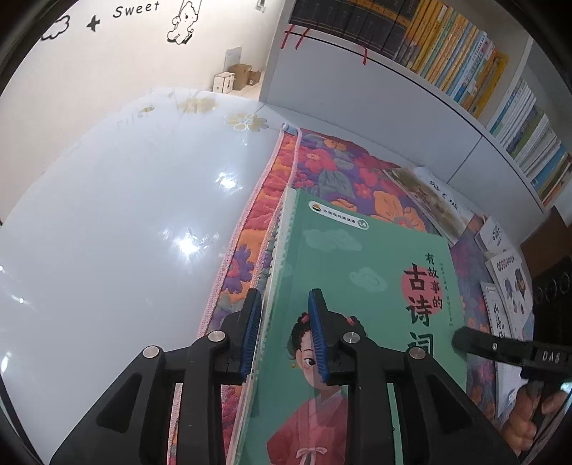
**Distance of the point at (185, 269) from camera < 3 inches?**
No.

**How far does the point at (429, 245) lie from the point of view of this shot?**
~7.2 inches.

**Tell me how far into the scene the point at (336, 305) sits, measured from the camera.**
~5.0 inches.

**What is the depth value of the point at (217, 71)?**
~74.5 inches.

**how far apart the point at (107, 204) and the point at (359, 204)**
~11.2 inches.

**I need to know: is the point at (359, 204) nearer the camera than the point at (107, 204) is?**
No.

